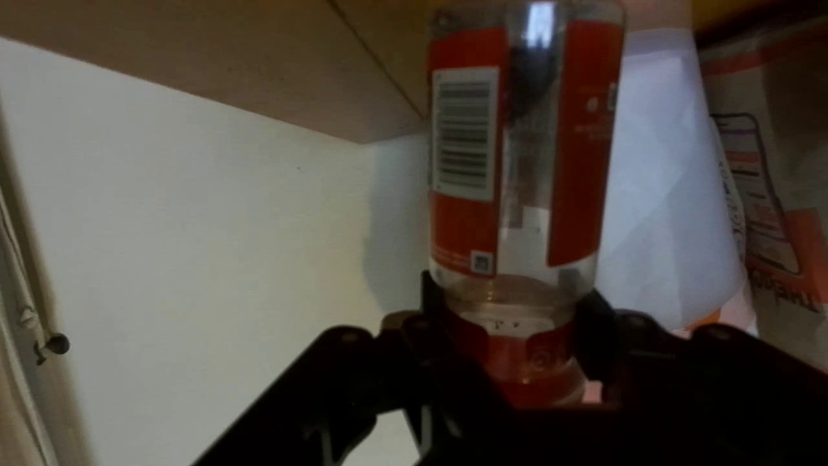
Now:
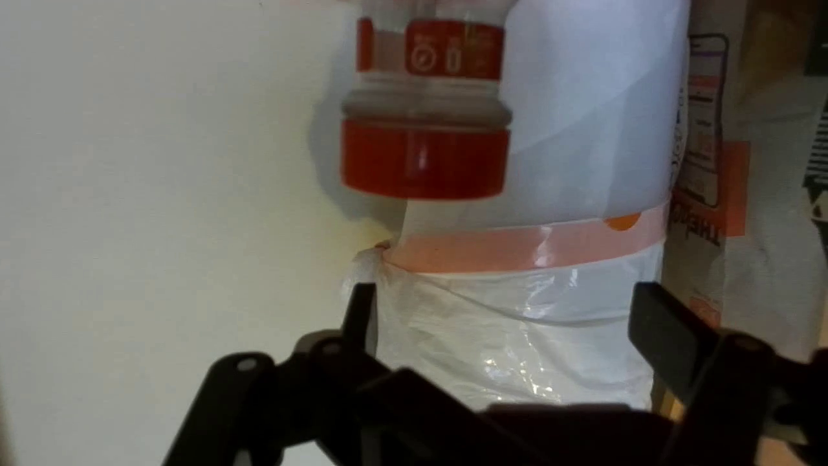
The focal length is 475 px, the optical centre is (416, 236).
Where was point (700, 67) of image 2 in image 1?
[735, 144]
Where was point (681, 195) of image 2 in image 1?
[756, 262]
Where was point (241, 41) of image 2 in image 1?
[287, 204]
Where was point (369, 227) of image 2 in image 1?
hidden
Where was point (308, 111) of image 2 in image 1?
[359, 249]
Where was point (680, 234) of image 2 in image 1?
[768, 300]
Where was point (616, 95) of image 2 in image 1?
[658, 204]
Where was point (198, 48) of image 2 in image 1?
[252, 220]
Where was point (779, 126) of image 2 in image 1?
out of view
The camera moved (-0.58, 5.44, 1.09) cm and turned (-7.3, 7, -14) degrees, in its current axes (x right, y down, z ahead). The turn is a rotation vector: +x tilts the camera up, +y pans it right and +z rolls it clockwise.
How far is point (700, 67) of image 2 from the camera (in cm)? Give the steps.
Same point in image 1: (735, 144)
Lens distortion: small
With the camera's turn undone = (735, 144) rotated by (7.3, -7, 14) degrees = (682, 159)
Disparity in y = 159 - 67 = 92 px
Pixels from centre = 159 - 236 = -77 px
Depth = (focal length · move down - pixels from centre · move ahead) / disparity = (475 · 5.44 - (-77) · 1.09) / 92 = (2584 - (-83.93)) / 92 = 2667.93 / 92 = 29.0 cm
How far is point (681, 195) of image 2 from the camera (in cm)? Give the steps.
Same point in image 1: (756, 262)
Lens distortion: small
With the camera's turn undone = (756, 262) rotated by (7.3, -7, 14) degrees = (665, 271)
Disparity in y = 271 - 195 = 76 px
Pixels from centre = 271 - 236 = 35 px
Depth = (focal length · move down - pixels from centre · move ahead) / disparity = (475 · 5.44 - 35 · 1.09) / 76 = (2584 - 38.15) / 76 = 2545.85 / 76 = 33.5 cm
